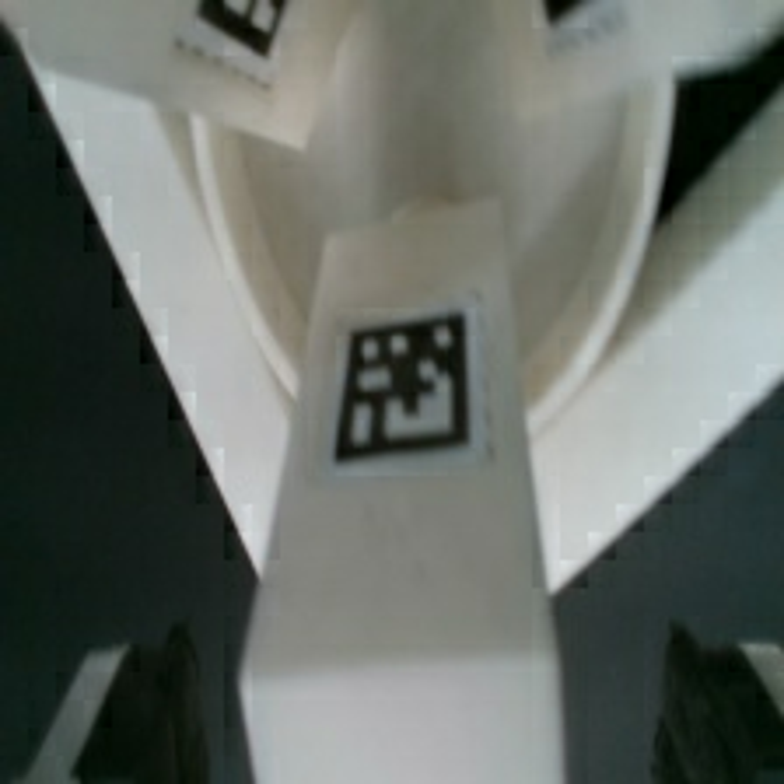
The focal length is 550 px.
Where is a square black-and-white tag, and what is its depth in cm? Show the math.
Position in the image: (411, 397)
Edge pixels: (341, 390), (481, 390)
Apparent size = 481 - 341 = 140 px
Physical size ≈ 2.2 cm
Depth = focal length * physical size / apparent size = 550 * 2.2 / 140 = 8.6 cm
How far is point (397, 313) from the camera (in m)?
0.096
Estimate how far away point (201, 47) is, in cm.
7.9
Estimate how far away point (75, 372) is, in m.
0.162
